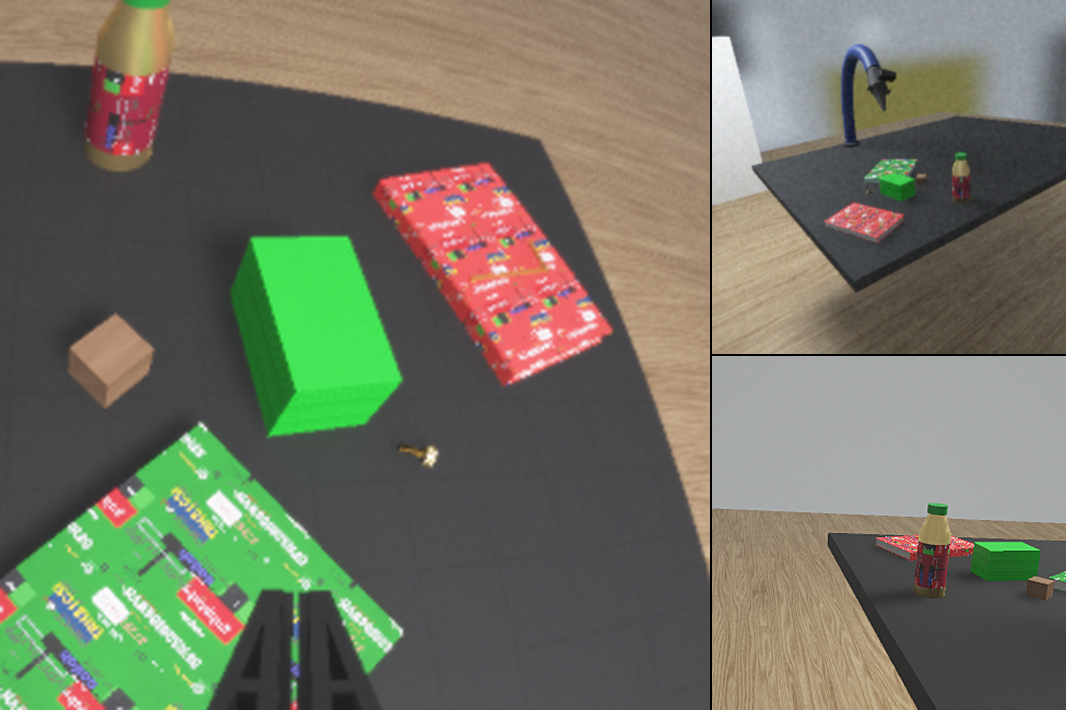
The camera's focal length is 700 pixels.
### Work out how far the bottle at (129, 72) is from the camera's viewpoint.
It's about 14.8 inches away.

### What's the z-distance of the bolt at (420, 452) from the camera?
16.0 inches, roughly.

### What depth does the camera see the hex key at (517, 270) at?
20.0 inches from the camera.

